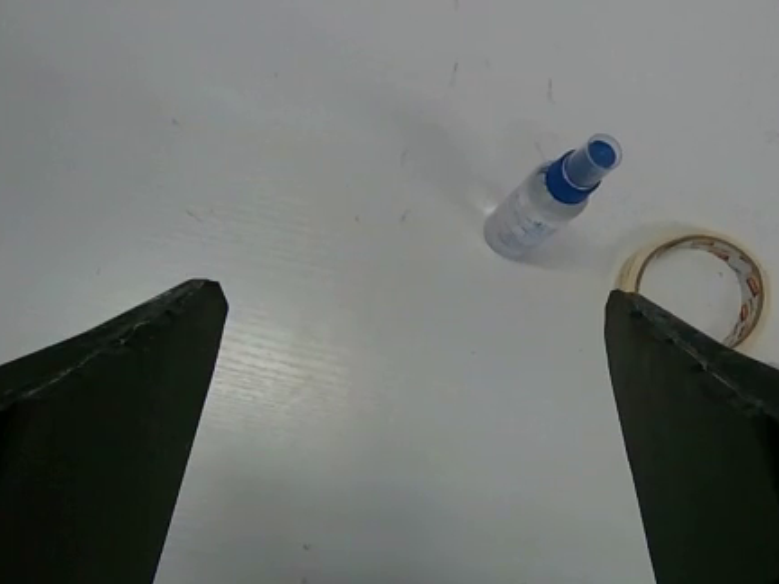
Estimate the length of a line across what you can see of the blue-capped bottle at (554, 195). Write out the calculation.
Actual size ≈ 2.9 cm
Endpoints: (534, 171), (572, 217)
Size in the image = √((572 - 534)² + (217 - 171)²) = 60 px
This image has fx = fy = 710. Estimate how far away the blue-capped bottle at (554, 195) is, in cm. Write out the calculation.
Depth = focal length × actual size / size in the image = 710 × 2.9 / 60 = 34.3 cm
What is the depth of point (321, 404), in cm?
37.5
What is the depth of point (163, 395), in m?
0.121
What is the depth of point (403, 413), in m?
0.383
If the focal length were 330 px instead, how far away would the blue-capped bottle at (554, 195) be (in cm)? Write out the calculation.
Depth = focal length × actual size / size in the image = 330 × 2.9 / 60 = 15.9 cm
